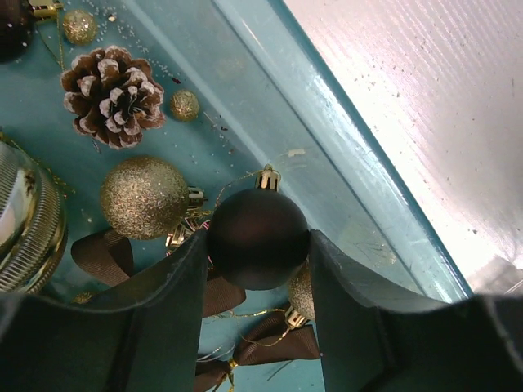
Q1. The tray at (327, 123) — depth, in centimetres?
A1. About 17.0 centimetres

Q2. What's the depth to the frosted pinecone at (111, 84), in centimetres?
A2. About 12.1 centimetres

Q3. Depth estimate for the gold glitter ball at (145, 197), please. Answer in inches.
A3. About 5.3 inches

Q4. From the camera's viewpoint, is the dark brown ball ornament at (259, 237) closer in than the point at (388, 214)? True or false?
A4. True

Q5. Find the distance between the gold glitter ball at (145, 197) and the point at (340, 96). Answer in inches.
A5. About 4.3 inches

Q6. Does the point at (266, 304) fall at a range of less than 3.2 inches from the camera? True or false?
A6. False

